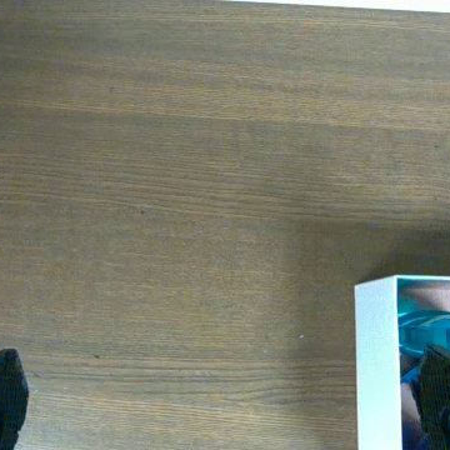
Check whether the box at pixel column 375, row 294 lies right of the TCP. Yes
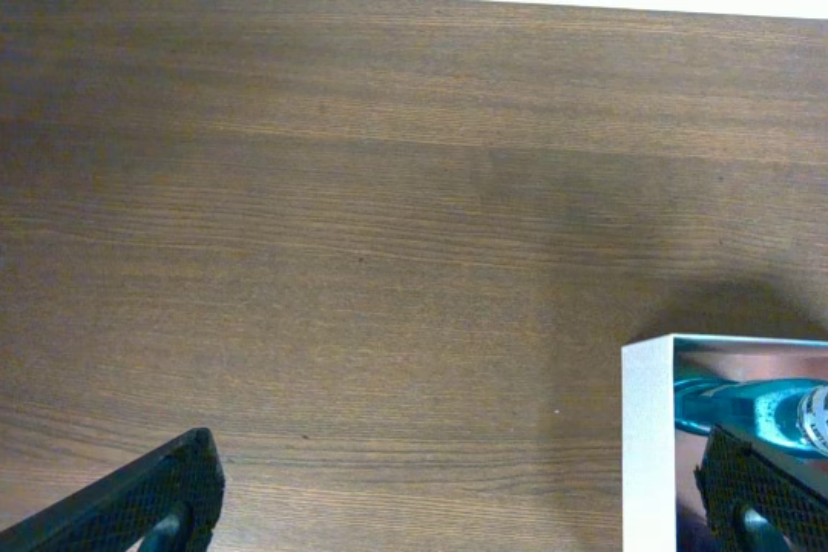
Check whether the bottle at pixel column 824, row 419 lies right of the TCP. Yes
